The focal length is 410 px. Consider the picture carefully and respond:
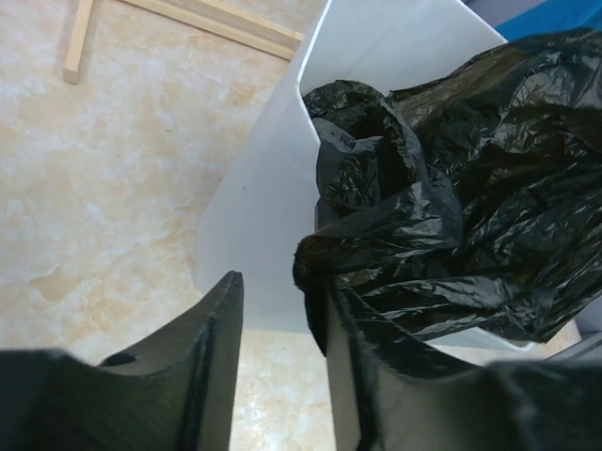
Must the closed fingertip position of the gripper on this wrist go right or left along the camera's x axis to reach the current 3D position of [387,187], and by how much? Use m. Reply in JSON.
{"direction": "right", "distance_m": 0.042}

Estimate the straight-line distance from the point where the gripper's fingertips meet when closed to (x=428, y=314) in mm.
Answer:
61

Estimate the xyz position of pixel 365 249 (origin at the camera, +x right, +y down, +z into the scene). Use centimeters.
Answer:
(2.2, 0.8, 14.0)

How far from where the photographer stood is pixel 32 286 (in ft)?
1.12

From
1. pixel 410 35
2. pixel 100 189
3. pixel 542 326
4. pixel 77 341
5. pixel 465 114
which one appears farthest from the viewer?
pixel 100 189

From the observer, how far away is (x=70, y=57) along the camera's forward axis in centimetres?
39.9

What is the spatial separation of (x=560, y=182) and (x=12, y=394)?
0.813ft

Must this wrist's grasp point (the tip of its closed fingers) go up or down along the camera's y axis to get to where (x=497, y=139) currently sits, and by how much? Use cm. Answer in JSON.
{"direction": "up", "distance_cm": 6.6}

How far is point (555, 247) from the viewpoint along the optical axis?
207mm

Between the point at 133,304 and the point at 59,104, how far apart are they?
21.7cm

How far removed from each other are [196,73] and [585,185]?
0.42 m

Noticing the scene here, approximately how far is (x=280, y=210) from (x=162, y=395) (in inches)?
6.98

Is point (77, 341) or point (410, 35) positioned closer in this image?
point (410, 35)

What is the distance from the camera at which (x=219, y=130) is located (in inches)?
19.13

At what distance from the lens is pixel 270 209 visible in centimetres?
23.0

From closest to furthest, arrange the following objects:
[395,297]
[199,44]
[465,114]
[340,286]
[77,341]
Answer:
1. [340,286]
2. [395,297]
3. [465,114]
4. [77,341]
5. [199,44]

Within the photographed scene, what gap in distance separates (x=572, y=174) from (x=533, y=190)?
0.081 ft

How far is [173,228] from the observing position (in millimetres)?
420

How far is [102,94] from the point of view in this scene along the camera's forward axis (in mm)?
425

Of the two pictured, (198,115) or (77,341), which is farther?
(198,115)

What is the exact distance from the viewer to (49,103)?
395 millimetres

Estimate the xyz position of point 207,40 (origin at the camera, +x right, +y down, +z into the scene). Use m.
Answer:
(-0.122, -0.239, 0.517)

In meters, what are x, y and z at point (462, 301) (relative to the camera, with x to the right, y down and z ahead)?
(0.066, 0.031, 0.169)

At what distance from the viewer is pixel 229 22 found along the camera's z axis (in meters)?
0.51

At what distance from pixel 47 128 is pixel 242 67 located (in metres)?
0.25

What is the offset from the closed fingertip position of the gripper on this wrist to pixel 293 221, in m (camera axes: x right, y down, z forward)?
(0.003, -0.022, 0.062)

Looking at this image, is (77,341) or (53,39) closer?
(77,341)
